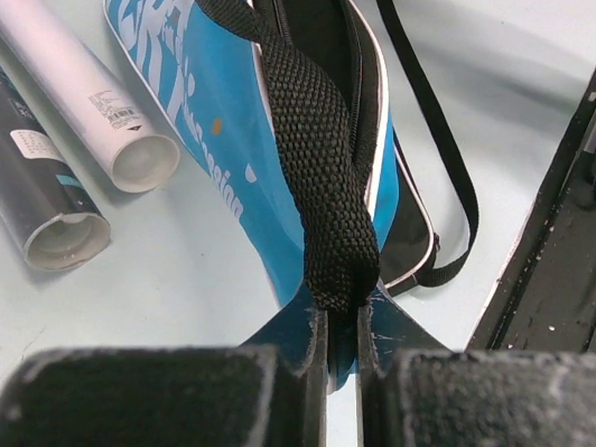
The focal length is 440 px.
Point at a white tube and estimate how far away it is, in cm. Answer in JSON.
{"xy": [139, 157], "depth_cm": 39.5}
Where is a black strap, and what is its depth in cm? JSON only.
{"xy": [435, 277], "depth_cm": 34.8}
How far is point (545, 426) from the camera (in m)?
0.031
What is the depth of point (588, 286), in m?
0.361
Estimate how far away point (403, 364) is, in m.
0.034
